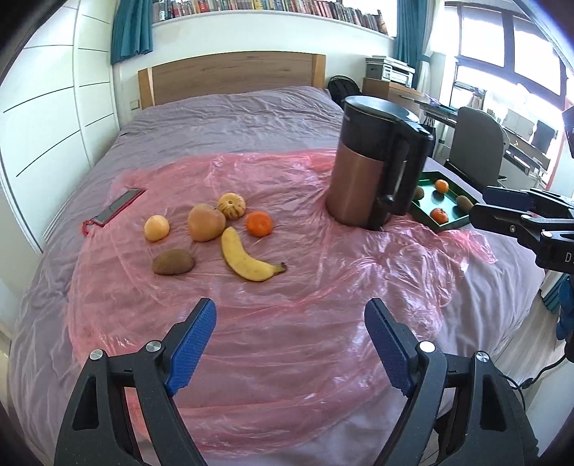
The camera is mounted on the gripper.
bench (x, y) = No bench in view.
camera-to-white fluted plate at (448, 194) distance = No white fluted plate in view.
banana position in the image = (244, 260)
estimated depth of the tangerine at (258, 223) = 0.37m.
